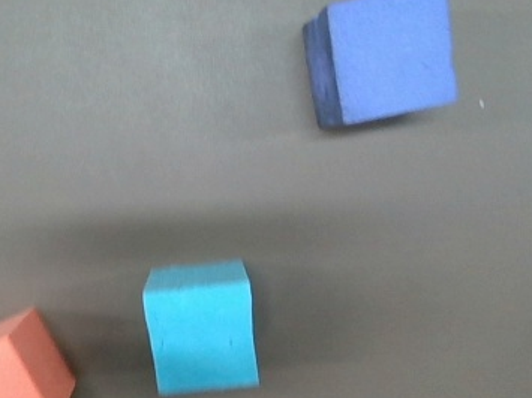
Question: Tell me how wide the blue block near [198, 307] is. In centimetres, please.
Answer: 5.7 centimetres.

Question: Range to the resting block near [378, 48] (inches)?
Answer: 11.3 inches.

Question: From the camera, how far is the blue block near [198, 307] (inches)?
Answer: 12.6 inches.

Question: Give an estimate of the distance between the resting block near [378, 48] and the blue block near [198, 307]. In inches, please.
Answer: 6.3 inches.

